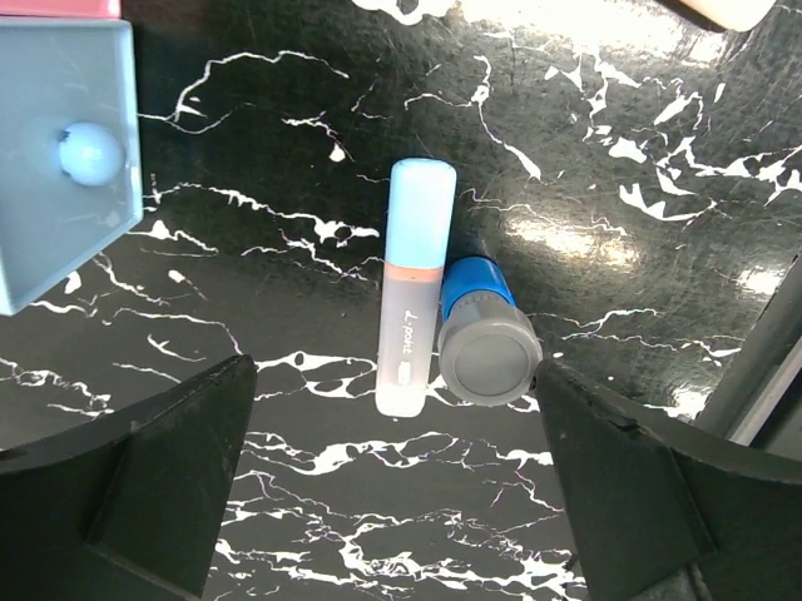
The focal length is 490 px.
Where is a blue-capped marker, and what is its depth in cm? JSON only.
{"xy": [421, 182], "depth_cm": 17.6}
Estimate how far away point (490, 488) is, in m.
0.268
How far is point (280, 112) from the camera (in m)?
0.182
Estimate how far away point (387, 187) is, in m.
0.194
